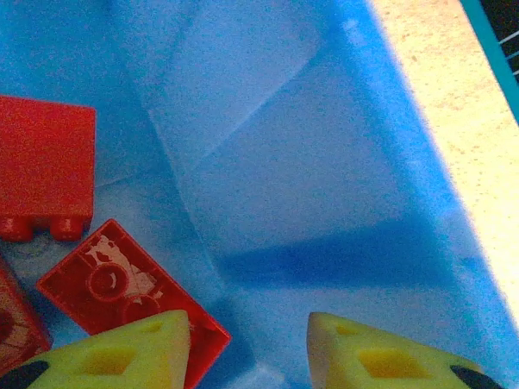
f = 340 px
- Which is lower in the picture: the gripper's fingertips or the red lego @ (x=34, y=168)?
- In the picture, the gripper's fingertips appear lower than the red lego @ (x=34, y=168).
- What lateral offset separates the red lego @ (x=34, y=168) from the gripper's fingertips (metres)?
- Lining my fingers up with the red lego @ (x=34, y=168) takes a sideways move of 0.067 m left.
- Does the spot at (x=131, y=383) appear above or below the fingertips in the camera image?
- In the camera image, the spot at (x=131, y=383) is below the fingertips.
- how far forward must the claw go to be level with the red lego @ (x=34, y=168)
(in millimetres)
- The approach-axis offset between the TCP and the red lego @ (x=34, y=168) is 30 mm.
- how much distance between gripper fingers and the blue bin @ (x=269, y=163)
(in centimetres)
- From the fingertips, the distance to the blue bin @ (x=269, y=163) comes to 4.7 cm.
